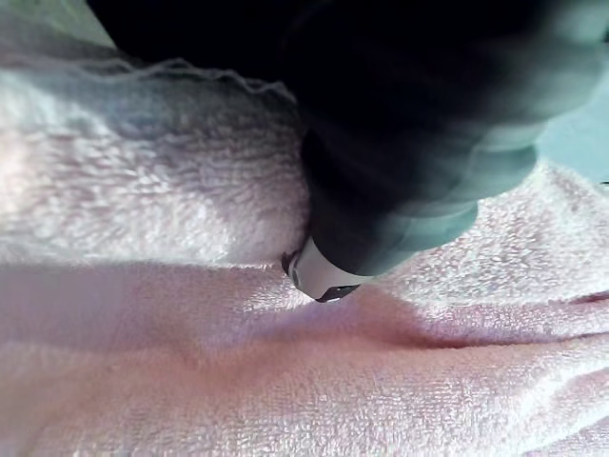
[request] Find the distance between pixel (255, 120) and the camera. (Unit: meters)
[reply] Around 0.089 m
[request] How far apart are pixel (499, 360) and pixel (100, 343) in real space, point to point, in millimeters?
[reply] Around 166 mm
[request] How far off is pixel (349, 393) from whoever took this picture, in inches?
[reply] Around 4.3 in
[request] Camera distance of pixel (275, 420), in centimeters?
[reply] Around 10.2 cm
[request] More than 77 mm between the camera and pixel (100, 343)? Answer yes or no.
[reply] Yes
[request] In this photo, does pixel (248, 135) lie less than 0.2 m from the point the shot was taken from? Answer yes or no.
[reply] Yes
